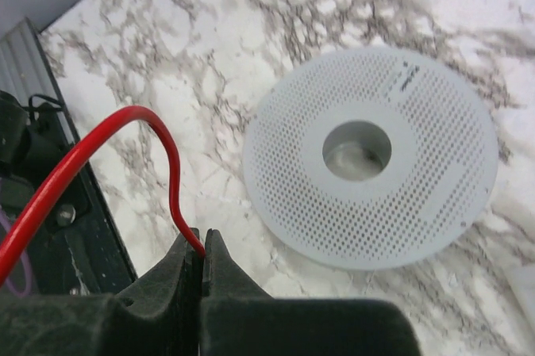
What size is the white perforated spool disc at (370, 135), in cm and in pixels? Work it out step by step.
Real size ≈ 19.4 cm
Endpoints: (370, 47), (370, 269)
Apparent size = 269 - 47 = 222 px
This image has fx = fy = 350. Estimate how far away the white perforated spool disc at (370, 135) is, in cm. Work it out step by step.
Depth = focal length * real size / apparent size = 350 * 19.4 / 222 = 30.6 cm
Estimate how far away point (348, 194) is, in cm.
28.3
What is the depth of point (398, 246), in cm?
26.1
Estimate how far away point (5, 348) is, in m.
0.031
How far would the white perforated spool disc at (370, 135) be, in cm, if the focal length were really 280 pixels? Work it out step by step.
Depth = focal length * real size / apparent size = 280 * 19.4 / 222 = 24.5 cm
